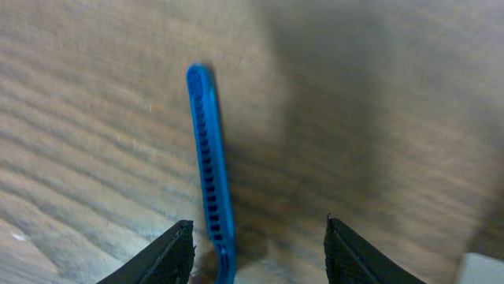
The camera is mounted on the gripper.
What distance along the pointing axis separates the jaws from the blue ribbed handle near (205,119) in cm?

4.7 cm

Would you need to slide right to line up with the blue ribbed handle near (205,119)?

no

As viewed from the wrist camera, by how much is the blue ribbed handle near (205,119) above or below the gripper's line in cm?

2.7 cm up

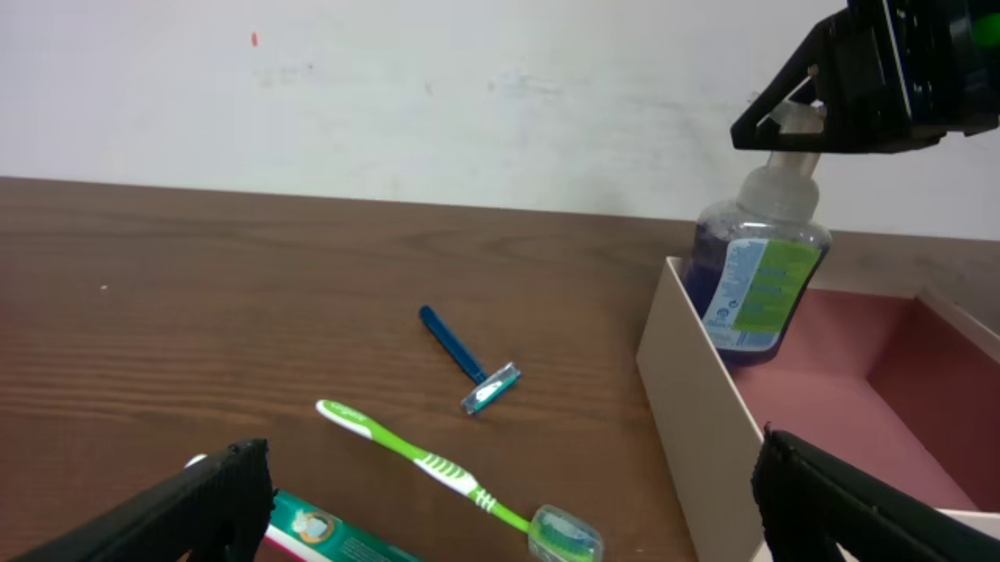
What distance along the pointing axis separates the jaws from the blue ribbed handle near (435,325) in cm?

26.5 cm

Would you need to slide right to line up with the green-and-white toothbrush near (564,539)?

yes

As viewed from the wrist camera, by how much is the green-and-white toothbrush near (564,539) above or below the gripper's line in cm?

14.3 cm down

